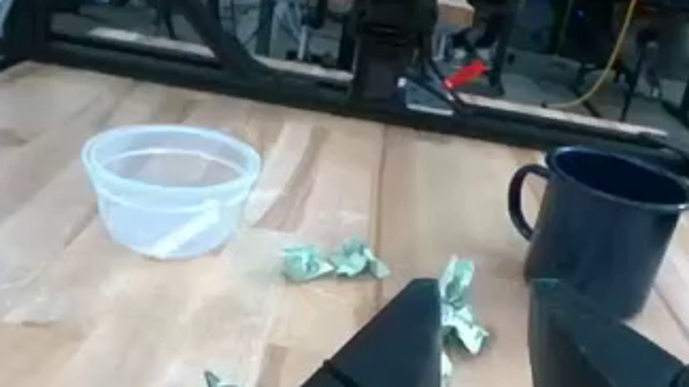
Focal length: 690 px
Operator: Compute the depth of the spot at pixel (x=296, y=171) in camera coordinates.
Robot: around 616 mm
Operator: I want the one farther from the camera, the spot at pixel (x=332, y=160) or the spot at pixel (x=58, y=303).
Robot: the spot at pixel (x=332, y=160)
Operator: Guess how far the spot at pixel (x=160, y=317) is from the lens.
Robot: around 399 mm
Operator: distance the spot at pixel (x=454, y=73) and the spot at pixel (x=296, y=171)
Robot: around 282 mm
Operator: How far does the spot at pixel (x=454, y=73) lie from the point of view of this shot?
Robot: around 807 mm
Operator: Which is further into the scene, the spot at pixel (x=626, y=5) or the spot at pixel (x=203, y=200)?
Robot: the spot at pixel (x=626, y=5)
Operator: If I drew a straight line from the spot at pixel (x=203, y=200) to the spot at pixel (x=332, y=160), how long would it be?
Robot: around 227 mm
